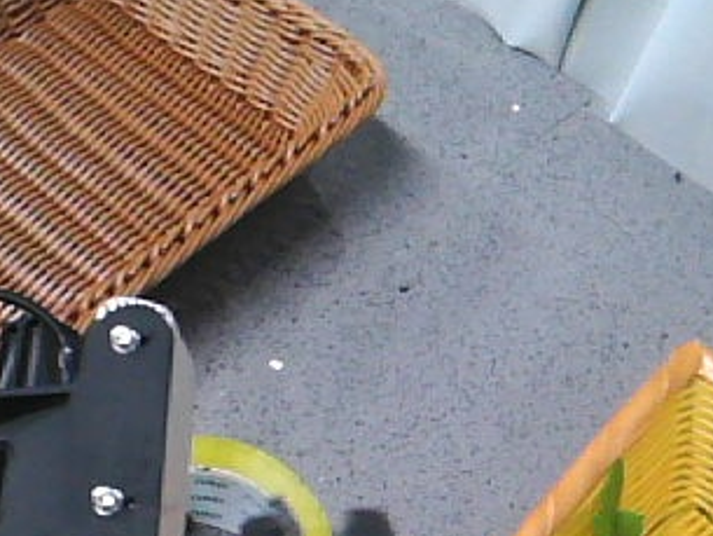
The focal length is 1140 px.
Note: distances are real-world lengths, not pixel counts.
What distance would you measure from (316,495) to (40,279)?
0.167 meters

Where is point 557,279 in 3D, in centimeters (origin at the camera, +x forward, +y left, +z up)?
(61.1, -10.6, -0.6)

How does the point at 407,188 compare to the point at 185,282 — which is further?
the point at 407,188

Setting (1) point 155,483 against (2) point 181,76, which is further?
(2) point 181,76

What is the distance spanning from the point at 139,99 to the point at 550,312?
25.1 cm

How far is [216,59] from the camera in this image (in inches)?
25.35

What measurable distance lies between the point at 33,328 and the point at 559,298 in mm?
319

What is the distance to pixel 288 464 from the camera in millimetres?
519

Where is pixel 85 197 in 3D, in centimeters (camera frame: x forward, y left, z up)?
(57.8, 13.8, 3.6)

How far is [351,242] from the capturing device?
0.605 m

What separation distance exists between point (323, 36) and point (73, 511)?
378 mm

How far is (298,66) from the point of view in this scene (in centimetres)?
61.4

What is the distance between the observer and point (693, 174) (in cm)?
66.9

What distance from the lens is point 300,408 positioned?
1.766 feet

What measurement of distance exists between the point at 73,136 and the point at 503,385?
259 mm

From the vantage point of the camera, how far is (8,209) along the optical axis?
56.7 cm

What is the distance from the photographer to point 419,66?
698 mm

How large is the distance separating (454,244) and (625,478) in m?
0.178

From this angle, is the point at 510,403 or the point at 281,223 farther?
the point at 281,223

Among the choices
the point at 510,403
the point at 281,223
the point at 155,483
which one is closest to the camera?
the point at 155,483

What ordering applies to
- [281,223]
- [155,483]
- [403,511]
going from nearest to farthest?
1. [155,483]
2. [403,511]
3. [281,223]

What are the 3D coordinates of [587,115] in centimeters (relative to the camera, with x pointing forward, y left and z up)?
(69.2, -13.8, 9.0)

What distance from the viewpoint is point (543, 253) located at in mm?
621
